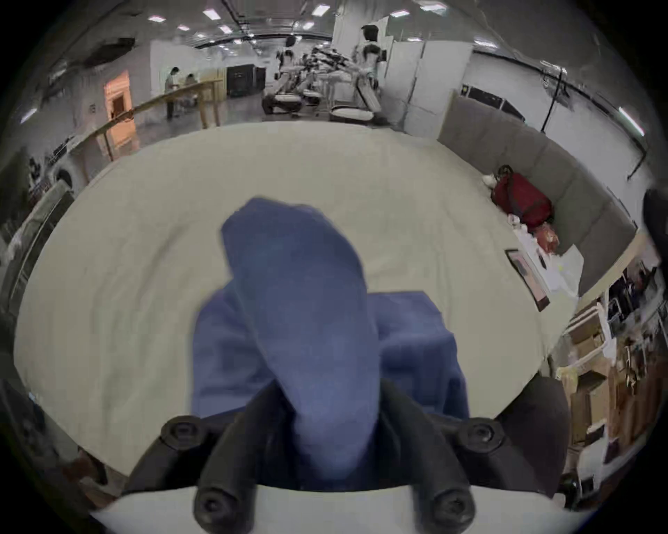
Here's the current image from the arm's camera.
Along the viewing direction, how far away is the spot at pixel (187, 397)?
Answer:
Roughly 11.7 cm from the viewpoint.
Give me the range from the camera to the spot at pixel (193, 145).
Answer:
It's about 48.4 cm away.
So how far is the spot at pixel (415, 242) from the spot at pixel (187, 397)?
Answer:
Just about 34.1 cm.
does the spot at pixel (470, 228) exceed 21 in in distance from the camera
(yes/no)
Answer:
no
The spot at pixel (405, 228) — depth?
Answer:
Maybe 30.2 cm.
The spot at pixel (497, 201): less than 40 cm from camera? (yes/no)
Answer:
no
